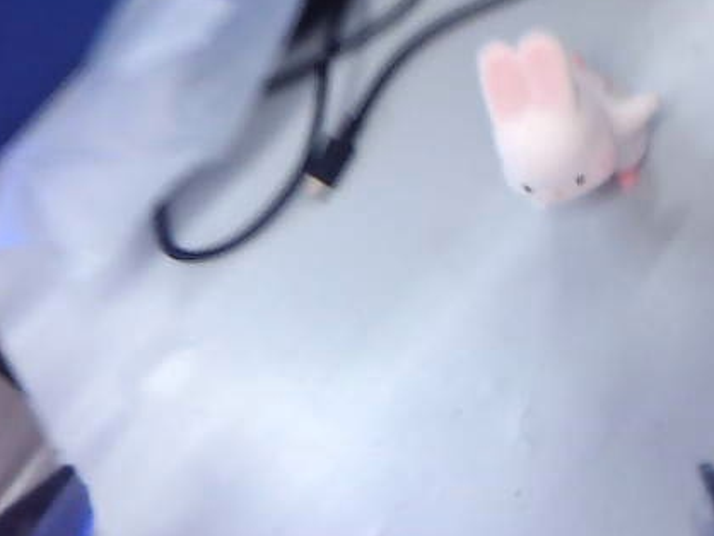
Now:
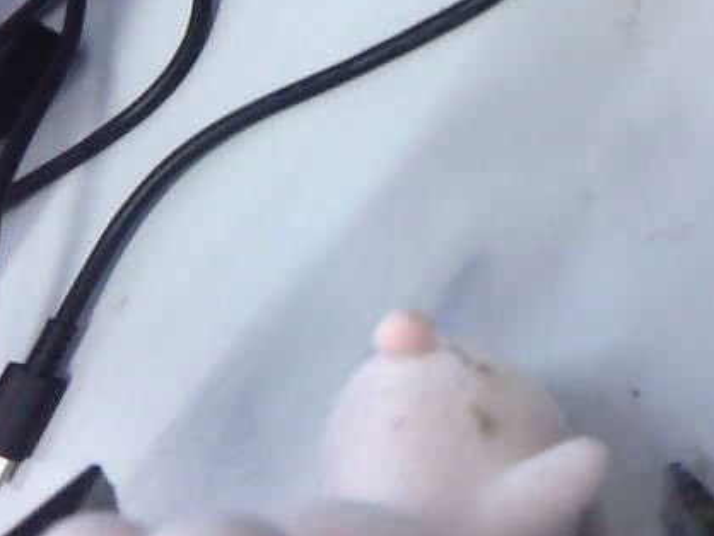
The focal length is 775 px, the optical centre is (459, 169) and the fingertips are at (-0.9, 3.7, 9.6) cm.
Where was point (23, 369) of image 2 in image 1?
[335, 138]
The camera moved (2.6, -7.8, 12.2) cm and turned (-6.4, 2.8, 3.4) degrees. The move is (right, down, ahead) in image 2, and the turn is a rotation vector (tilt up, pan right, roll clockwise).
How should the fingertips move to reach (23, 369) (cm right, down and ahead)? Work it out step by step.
Match in image 1: (335, 138)
Lens distortion: small
Corrected for the turn = (335, 138) rotated by (6.4, -2.8, -3.4) degrees = (290, 59)
Shift in y = 59 - 369 = -310 px
Pixels from centre = 59 - 169 = -110 px
Depth = (focal length * move down - pixels from centre * move ahead) / shift = (775 * (-7.8) - (-110) * 12.2) / (-310) = (-6045 - (-1342)) / (-310) = -4703 / (-310) = 15.2 cm
Right of the camera = (x - centre x) * depth / focal length = (23 - 459) * 15.2 / 775 = -8.6 cm
Down from the camera = (y - centre y) * depth / focal length = (369 - 169) * 15.2 / 775 = 3.9 cm
From the fingertips = (right, down, depth) - fingertips = (-8.6, 3.9, 15.2) - (-0.9, 3.7, 9.6) = (-7.7, 0.2, 5.6) cm
Is that point where the fingertips would close? no
